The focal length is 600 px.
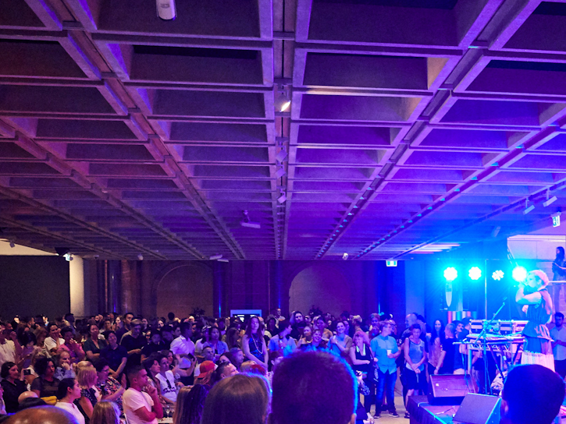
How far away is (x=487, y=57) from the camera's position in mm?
3630

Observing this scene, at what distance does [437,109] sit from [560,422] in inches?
201

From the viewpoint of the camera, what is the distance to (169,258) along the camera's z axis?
22.6 m

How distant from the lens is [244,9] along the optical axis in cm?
344

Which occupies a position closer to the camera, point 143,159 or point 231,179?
point 143,159

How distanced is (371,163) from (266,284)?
20434mm

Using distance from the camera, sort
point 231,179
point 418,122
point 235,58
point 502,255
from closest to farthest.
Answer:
point 235,58, point 418,122, point 231,179, point 502,255

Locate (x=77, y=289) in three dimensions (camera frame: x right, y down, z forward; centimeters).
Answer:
(-814, 313, 2445)

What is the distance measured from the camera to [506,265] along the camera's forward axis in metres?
14.5

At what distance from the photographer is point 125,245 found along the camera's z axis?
1758 centimetres

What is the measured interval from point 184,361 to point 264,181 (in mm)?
3664

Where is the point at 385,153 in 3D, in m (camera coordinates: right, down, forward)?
(1.10, -0.63, 6.37)

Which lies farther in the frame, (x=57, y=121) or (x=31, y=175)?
(x=31, y=175)

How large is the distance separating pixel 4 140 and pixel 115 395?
304 centimetres

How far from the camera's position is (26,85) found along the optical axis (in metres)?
4.70

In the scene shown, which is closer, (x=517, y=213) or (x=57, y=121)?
(x=57, y=121)

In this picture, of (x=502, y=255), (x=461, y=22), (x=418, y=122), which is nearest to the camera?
(x=461, y=22)

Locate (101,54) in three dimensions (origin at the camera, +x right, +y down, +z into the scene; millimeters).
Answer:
(-1075, -940, 3755)

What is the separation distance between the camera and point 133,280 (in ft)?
87.2

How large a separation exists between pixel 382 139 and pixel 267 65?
2289 mm

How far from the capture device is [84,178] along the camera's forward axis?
7744mm

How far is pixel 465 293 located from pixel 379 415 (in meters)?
8.52

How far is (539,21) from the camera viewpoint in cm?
350
